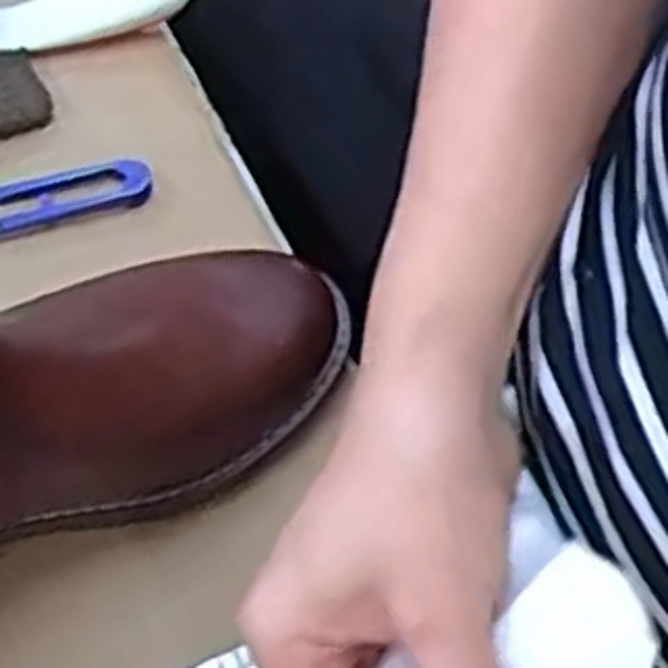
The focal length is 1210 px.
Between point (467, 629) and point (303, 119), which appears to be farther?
point (303, 119)

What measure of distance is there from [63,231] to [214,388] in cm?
12.7

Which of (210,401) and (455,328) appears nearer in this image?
(455,328)

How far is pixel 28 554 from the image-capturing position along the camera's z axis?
430mm

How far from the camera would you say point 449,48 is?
1.159 feet

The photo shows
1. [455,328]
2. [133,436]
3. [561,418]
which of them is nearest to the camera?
[455,328]

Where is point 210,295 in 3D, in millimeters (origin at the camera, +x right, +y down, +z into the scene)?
(-46, -14, 447)

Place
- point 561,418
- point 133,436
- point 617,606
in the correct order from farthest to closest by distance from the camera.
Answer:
1. point 133,436
2. point 561,418
3. point 617,606

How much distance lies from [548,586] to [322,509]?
0.197ft

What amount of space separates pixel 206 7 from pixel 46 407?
0.230 metres

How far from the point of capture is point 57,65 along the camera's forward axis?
54.8 cm

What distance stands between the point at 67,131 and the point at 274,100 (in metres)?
0.094

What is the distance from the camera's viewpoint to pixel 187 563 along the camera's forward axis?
0.456 m

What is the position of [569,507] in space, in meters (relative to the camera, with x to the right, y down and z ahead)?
(0.068, 0.050, 0.355)

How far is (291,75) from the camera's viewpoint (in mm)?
529

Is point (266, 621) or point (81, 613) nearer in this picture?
point (266, 621)

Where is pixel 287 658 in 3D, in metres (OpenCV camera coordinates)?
(-0.012, 0.082, 0.316)

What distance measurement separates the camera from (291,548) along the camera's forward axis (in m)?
0.318

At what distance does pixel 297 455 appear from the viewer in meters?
0.462

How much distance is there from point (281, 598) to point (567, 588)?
0.072 meters

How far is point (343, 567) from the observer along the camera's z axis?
31.0 cm

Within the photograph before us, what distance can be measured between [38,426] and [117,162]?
17.0 centimetres

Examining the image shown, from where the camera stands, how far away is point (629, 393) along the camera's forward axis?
34.0 centimetres
